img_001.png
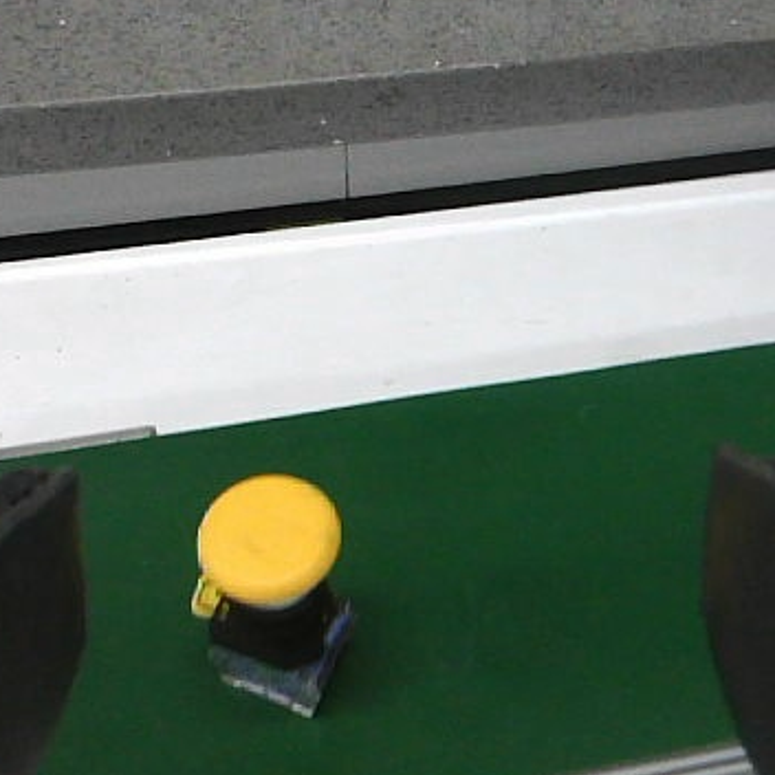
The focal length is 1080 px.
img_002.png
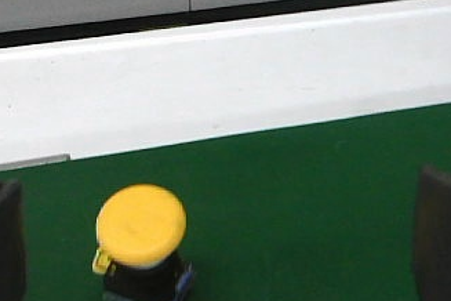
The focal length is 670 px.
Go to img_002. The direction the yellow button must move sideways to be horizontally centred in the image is right.
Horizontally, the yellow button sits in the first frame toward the left.
